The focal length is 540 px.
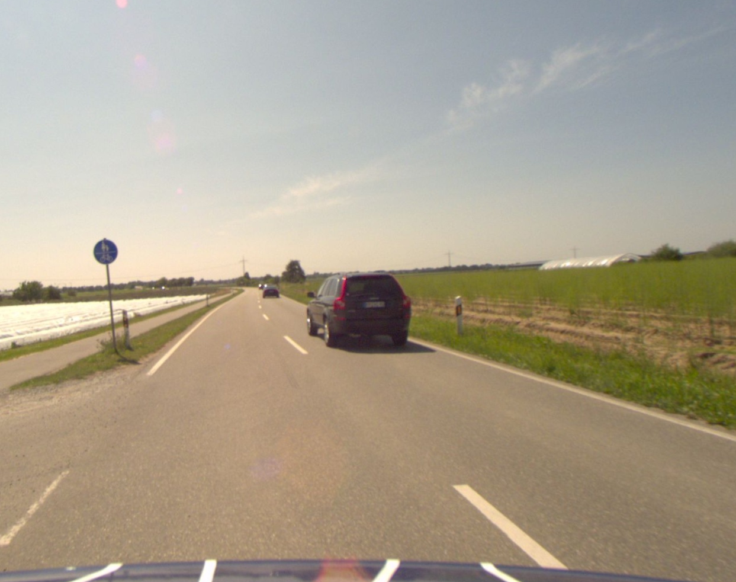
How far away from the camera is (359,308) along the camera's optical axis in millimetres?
10327

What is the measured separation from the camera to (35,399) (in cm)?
757

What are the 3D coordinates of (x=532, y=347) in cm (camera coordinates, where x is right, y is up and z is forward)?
(337, -125, 1364)

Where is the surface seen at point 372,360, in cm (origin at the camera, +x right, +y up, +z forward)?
(-6, -144, 1182)

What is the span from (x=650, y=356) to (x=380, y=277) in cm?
566

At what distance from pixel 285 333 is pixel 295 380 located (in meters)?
8.17

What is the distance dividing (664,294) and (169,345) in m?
14.8

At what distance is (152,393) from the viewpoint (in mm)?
7830

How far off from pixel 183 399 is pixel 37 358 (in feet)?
30.4

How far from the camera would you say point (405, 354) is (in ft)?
41.6

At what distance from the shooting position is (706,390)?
9.46 metres

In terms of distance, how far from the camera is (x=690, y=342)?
49.6 ft

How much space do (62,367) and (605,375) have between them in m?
10.9

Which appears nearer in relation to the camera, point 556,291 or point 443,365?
point 443,365

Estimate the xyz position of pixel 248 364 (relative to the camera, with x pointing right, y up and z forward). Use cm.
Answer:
(-253, -153, 1098)

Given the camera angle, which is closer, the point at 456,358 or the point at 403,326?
the point at 403,326

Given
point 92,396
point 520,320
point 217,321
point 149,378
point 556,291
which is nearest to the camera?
point 92,396

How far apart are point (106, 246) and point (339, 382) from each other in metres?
6.51

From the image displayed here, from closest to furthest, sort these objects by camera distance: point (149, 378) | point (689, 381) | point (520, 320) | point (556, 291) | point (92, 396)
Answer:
1. point (92, 396)
2. point (149, 378)
3. point (689, 381)
4. point (520, 320)
5. point (556, 291)

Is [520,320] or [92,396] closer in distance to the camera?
[92,396]

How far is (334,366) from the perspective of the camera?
1091 cm

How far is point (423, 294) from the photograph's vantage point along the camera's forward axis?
1041 cm

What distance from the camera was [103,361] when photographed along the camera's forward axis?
11.2 meters
